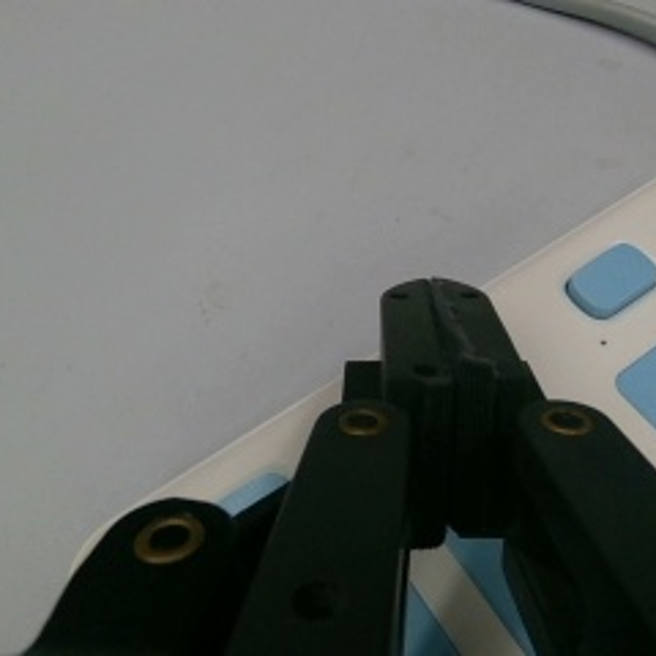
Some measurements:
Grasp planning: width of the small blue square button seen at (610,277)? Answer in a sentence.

The true width of the small blue square button seen at (610,277) is 0.011 metres.

